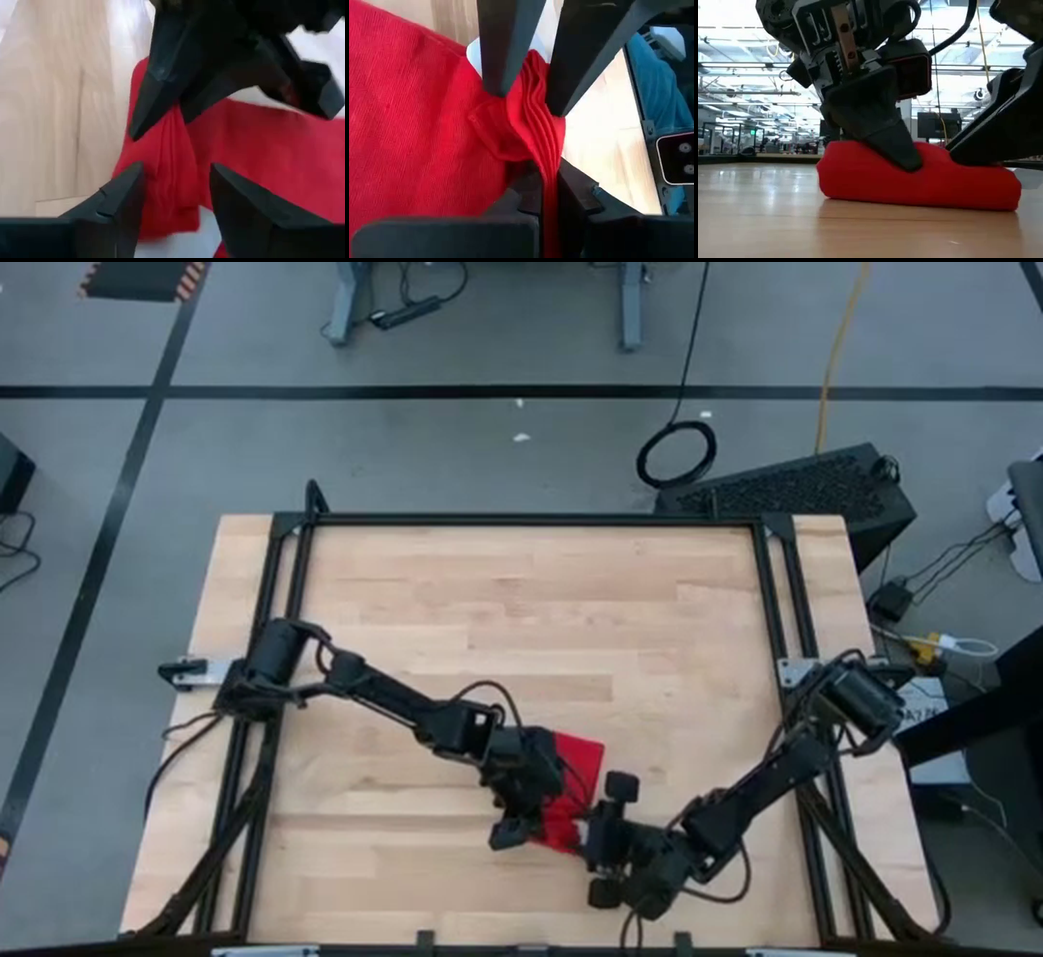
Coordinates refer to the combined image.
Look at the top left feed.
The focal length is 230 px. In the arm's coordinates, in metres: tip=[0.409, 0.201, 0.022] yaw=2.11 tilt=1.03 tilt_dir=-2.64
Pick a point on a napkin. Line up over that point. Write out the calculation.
Napkin: pixel (169, 175)
Spot straight below the gripper: (176, 175)
Error right in the picture ≈ -0.003 m
Error up in the picture ≈ -0.001 m
Picture right, in the arm's axes = (cos(yaw), sin(yaw)) = (cos(2.11), sin(2.11)) = (-0.513, 0.858)
Picture up, in the arm's axes = (-sin(yaw), cos(yaw)) = (-0.858, -0.513)
Move = error right × picture right + error up × picture up = -0.003 × (-0.513, 0.858) + (-0.001) × (-0.858, -0.513) = (0.002, -0.002) m
Target = tip + move = (0.409, 0.201) + (0.002, -0.002) = (0.411, 0.199) m
Distance to move = √(0.002² + (-0.002)²) = 0.003 m
Lined up before the move (within 0.02 m)? 0.003 < 0.02, so yes
